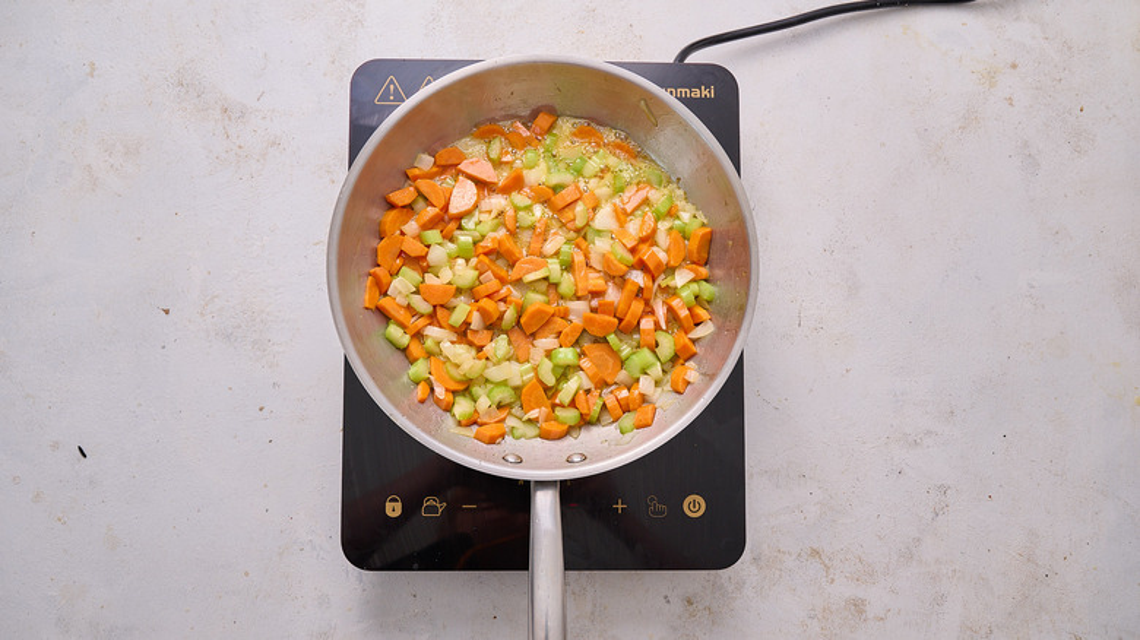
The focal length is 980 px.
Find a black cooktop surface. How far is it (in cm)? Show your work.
Position in the image: (494, 507)
Edges: (468, 60), (525, 569)
Size in the image = sqrt((525 - 468)**2 + (569 - 60)**2) = 512 px
Actual size ~ 35.5 cm
Distance from the camera = focal length * actual size / size in the image = 980 * 35.5 / 512 = 67.9 cm
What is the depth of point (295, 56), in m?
0.748
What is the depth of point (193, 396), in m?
0.733
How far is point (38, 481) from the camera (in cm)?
73.2
